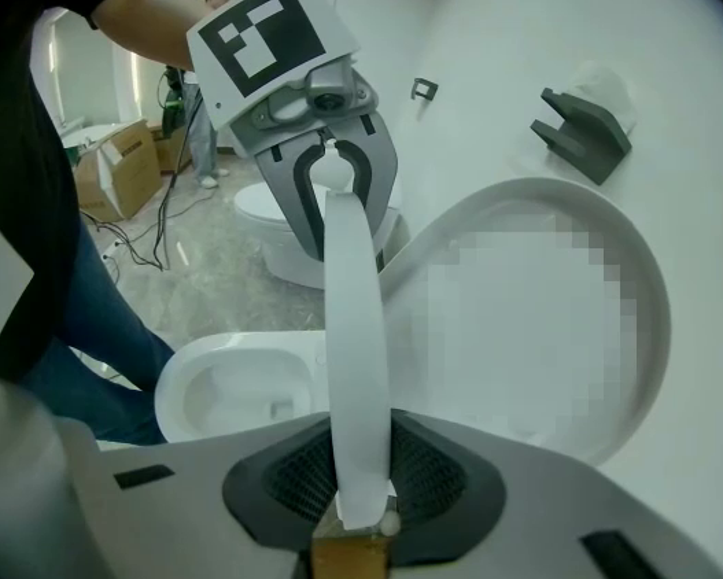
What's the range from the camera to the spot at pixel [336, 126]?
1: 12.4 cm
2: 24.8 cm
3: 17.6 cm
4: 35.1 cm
1
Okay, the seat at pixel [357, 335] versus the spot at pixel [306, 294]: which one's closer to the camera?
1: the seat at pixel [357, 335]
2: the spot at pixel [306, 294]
1
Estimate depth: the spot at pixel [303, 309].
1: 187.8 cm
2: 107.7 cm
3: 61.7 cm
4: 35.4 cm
2
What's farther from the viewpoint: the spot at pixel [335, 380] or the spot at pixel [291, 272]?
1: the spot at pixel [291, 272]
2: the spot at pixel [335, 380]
1
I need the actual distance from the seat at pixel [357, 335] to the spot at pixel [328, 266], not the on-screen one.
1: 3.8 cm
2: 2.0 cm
1
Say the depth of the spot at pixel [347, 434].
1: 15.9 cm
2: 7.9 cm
2
